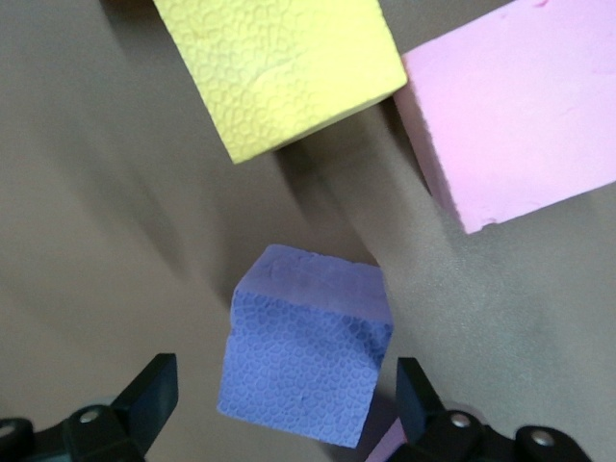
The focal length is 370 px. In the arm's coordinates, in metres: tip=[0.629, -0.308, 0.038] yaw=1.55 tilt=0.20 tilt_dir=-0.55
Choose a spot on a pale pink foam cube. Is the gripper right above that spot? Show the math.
Pale pink foam cube: at (515, 115)
Going straight down, the gripper lands at: (287, 376)
Gap right in the image ≈ 0.076 m
Gap up in the image ≈ 0.108 m
Image right, in the arm's axes = (cos(yaw), sin(yaw)) = (cos(1.55), sin(1.55)) = (0.021, 1.000)
Image up, in the arm's axes = (-sin(yaw), cos(yaw)) = (-1.000, 0.021)
Move = gap right * image right + gap up * image up = 0.076 * (0.021, 1.000) + 0.108 * (-1.000, 0.021) = (-0.106, 0.078) m
New position = tip + move = (0.629, -0.308) + (-0.106, 0.078) = (0.523, -0.230) m
Distance to move = sqrt((-0.106)^2 + 0.078^2) = 0.132 m
Lined up (within 0.02 m)? 0.132 >= 0.02, so no
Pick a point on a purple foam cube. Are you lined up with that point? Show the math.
Purple foam cube: at (306, 361)
Going straight down, the gripper lands at: (287, 376)
Gap right in the image ≈ 0.011 m
Gap up in the image ≈ 0.020 m
Image right, in the arm's axes = (cos(yaw), sin(yaw)) = (cos(1.55), sin(1.55)) = (0.021, 1.000)
Image up, in the arm's axes = (-sin(yaw), cos(yaw)) = (-1.000, 0.021)
Move = gap right * image right + gap up * image up = 0.011 * (0.021, 1.000) + 0.020 * (-1.000, 0.021) = (-0.020, 0.011) m
New position = tip + move = (0.629, -0.308) + (-0.020, 0.011) = (0.609, -0.297) m
Distance to move = sqrt((-0.020)^2 + 0.011^2) = 0.023 m
Lined up (within 0.02 m)? 0.023 >= 0.02, so no
